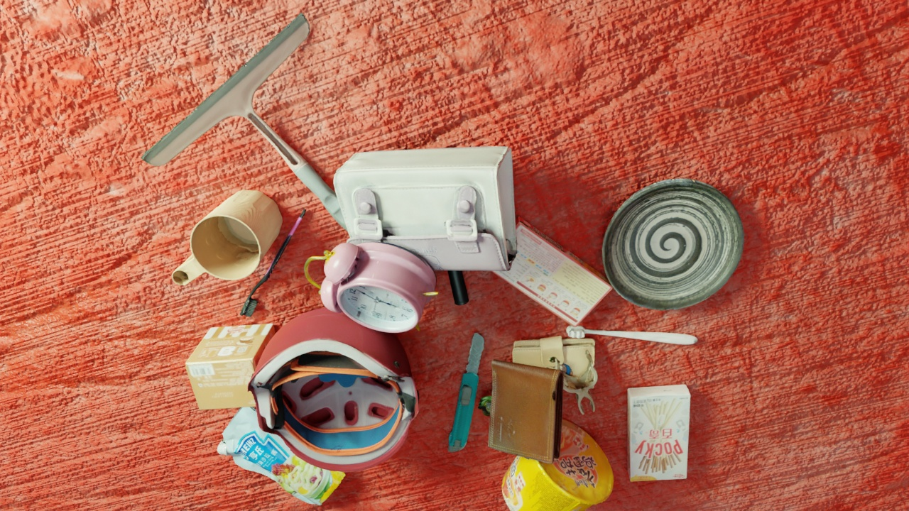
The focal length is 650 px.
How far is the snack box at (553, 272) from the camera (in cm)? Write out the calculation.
Endpoints: (517, 224), (611, 290)
True span ~ 15.2 cm
Apparent span = sqrt((611 - 517)**2 + (290 - 224)**2) = 115 px
Depth = focal length * true span / apparent span = 650 * 15.2 / 115 = 85.9 cm
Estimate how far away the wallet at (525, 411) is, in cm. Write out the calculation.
Endpoints: (526, 364), (526, 458)
True span ~ 12.5 cm
Apparent span = 458 - 364 = 94 px
Depth = focal length * true span / apparent span = 650 * 12.5 / 94 = 86.4 cm
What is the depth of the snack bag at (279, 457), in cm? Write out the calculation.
Endpoints: (227, 425), (328, 497)
True span ~ 19.0 cm
Apparent span = sqrt((328 - 227)**2 + (497 - 425)**2) = 124 px
Depth = focal length * true span / apparent span = 650 * 19.0 / 124 = 99.6 cm
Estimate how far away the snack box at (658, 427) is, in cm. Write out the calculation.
Endpoints: (658, 386), (660, 480)
True span ~ 13.9 cm
Apparent span = sqrt((660 - 658)**2 + (480 - 386)**2) = 94 px
Depth = focal length * true span / apparent span = 650 * 13.9 / 94 = 96.1 cm
